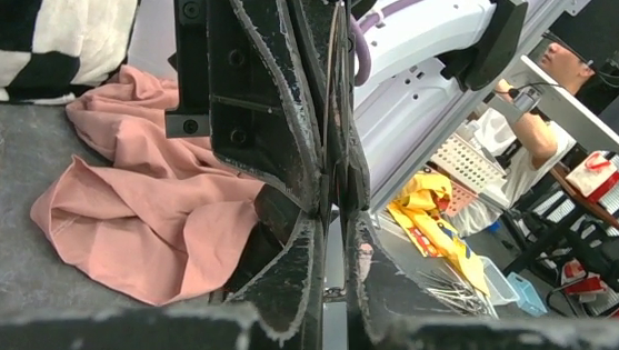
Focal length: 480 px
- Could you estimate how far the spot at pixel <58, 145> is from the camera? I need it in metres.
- ~0.580 m.
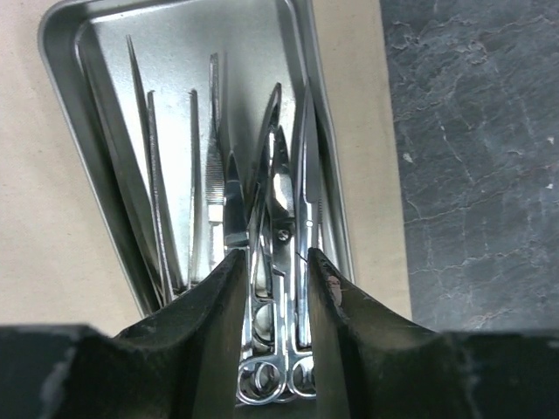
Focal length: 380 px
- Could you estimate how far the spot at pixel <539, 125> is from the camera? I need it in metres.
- ~0.178 m.
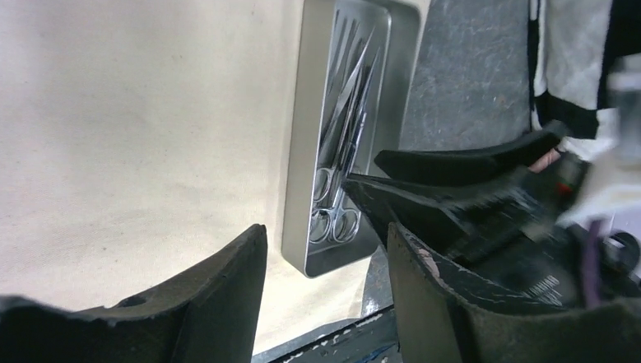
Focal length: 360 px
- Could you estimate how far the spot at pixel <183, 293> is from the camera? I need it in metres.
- ~0.079 m.
